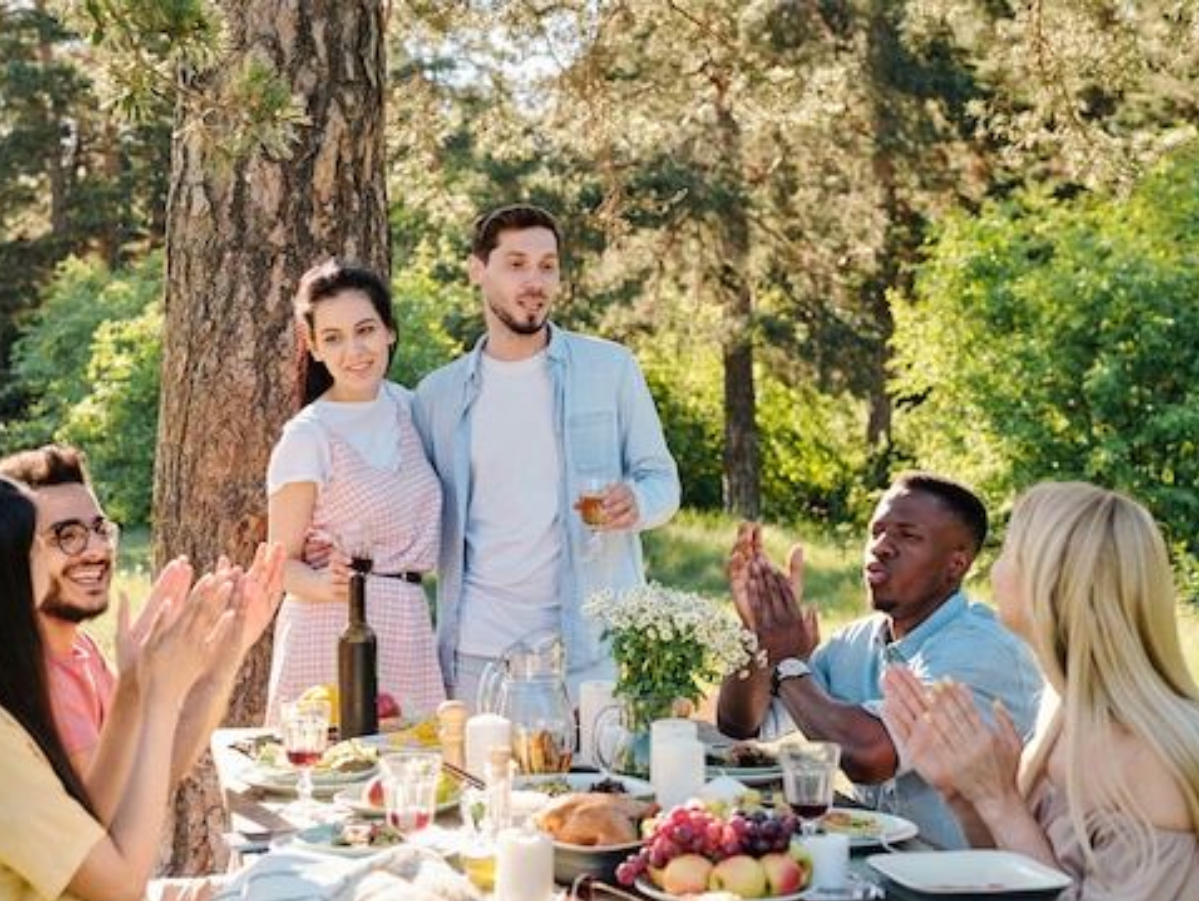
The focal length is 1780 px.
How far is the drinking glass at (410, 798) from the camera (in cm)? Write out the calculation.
Opposite edges: (407, 750), (407, 837)
Real size ≈ 13.5 cm
Size in the image = 837 - 750 = 87 px
Depth = focal length × real size / size in the image = 1780 × 13.5 / 87 = 276.2 cm
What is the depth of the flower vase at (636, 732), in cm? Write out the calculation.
Opposite edges: (643, 695), (626, 775)
Real size ≈ 15.2 cm
Size in the image = √((643 - 626)² + (775 - 695)²) = 82 px
Depth = focal length × real size / size in the image = 1780 × 15.2 / 82 = 330.0 cm
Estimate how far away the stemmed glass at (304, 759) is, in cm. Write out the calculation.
Opposite edges: (303, 699), (303, 824)
Real size ≈ 23.2 cm
Size in the image = 824 - 699 = 125 px
Depth = focal length × real size / size in the image = 1780 × 23.2 / 125 = 330.4 cm
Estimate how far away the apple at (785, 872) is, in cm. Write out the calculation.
Opposite edges: (764, 878), (811, 866)
Real size ≈ 7.0 cm
Size in the image = √((811 - 764)² + (878 - 866)²) = 49 px
Depth = focal length × real size / size in the image = 1780 × 7.0 / 49 = 254.3 cm
